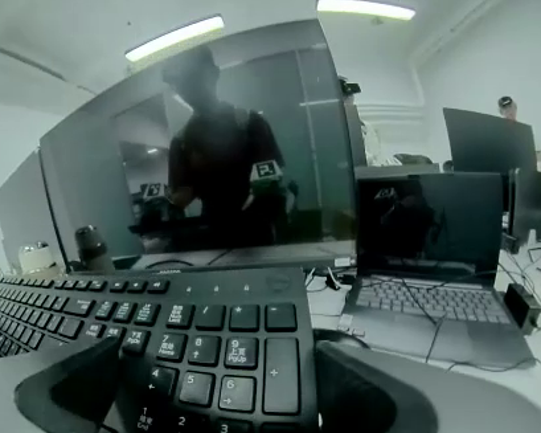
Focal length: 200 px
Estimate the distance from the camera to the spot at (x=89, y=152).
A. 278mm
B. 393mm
A
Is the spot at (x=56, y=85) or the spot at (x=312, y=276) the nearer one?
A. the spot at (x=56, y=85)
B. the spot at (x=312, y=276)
B
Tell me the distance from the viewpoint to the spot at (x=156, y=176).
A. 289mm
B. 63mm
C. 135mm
A
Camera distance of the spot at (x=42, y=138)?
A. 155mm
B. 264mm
B
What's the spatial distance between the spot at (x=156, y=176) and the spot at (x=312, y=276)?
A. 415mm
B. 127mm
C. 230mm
A
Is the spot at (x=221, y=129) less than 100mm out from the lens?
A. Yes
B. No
B
